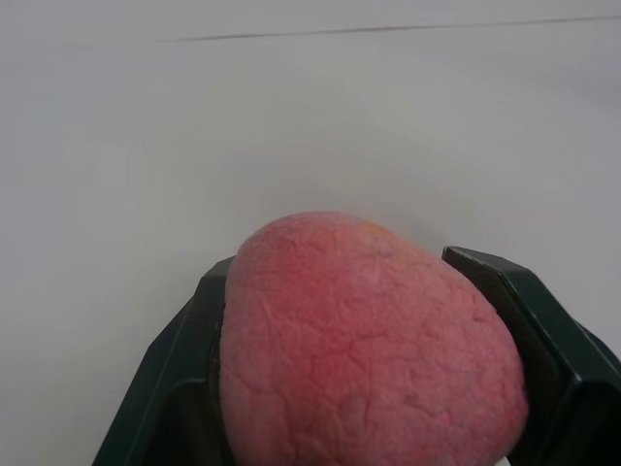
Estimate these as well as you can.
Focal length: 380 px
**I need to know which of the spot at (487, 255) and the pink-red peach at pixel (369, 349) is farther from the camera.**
spot at (487, 255)

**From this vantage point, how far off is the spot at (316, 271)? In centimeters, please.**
6.0

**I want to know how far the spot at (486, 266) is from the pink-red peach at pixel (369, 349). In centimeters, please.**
3.5

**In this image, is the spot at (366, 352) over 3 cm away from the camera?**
yes

